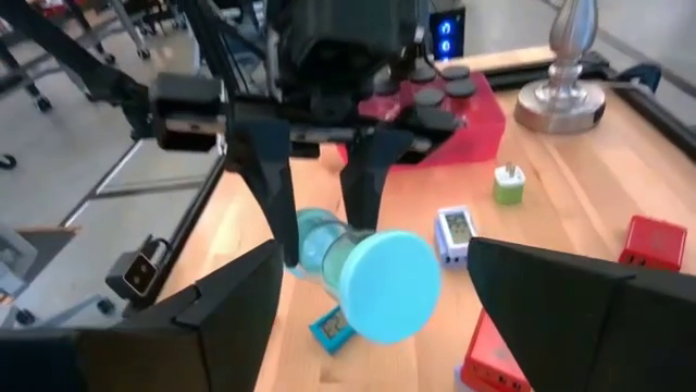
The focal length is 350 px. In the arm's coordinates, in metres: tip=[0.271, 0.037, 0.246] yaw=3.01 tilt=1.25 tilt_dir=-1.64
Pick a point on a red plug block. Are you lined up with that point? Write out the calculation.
Red plug block: pixel (656, 240)
Spot straight below the gripper: (393, 313)
Error right in the image ≈ 0.265 m
Error up in the image ≈ 0.174 m
Image right, in the arm's axes = (cos(yaw), sin(yaw)) = (cos(3.01), sin(3.01)) = (-0.991, 0.131)
Image up, in the arm's axes = (-sin(yaw), cos(yaw)) = (-0.131, -0.991)
Move = error right · image right + error up · image up = 0.265 · (-0.991, 0.131) + 0.174 · (-0.131, -0.991) = (-0.285, -0.138) m
Target = tip + move = (0.271, 0.037) + (-0.285, -0.138) = (-0.014, -0.101) m
Length of the move = √((-0.285)² + (-0.138)²) = 0.317 m
Lined up (within 0.02 m)? 0.317 ≥ 0.02, so no
